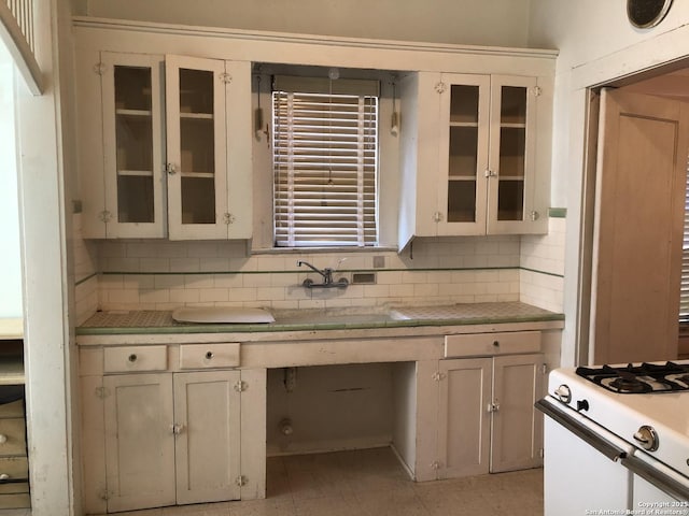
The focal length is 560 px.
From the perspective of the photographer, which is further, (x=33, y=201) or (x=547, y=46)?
(x=547, y=46)

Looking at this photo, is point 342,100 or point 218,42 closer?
point 218,42

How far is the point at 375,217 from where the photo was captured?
3.50 metres

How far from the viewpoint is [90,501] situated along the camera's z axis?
107 inches

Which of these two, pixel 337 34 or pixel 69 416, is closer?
pixel 69 416

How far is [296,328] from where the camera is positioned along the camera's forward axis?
9.23 feet

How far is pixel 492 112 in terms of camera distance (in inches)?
125

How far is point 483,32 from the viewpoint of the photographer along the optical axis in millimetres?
3518

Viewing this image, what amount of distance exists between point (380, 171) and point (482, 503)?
77.1 inches

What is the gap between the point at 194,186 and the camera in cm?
292

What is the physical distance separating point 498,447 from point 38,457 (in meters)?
2.36

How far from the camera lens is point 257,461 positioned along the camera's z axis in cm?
286

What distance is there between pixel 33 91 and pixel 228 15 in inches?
48.5

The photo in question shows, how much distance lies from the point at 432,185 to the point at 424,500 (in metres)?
1.70

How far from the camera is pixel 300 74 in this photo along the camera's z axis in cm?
328

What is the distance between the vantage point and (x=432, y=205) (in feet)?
10.4

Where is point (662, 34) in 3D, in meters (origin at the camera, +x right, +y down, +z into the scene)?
(1.40, -0.99, 2.46)

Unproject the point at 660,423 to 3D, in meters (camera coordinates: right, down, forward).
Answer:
(0.88, 0.46, 1.55)

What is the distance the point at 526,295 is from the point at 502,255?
0.98 ft

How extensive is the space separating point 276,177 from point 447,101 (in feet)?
3.56

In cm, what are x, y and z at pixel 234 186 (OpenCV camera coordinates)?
(-58, -38, 294)
